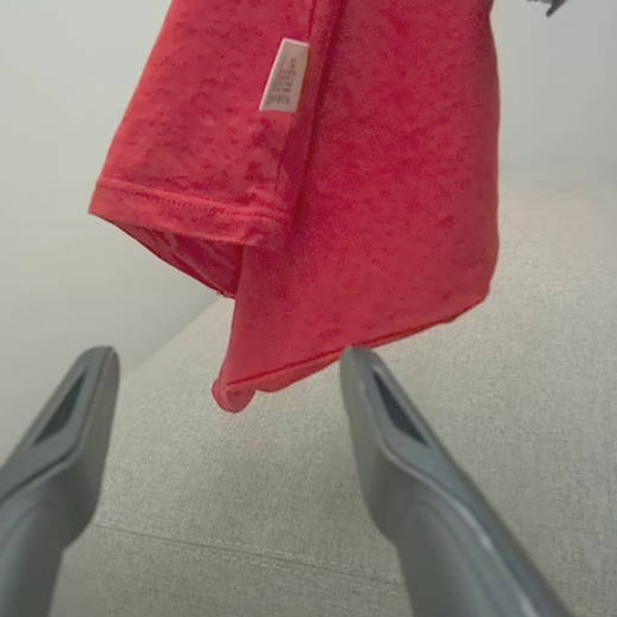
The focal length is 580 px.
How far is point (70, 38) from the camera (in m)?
0.854
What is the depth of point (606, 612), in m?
0.269
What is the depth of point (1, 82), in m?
0.745
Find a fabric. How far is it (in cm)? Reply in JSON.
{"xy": [318, 206], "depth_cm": 24.9}
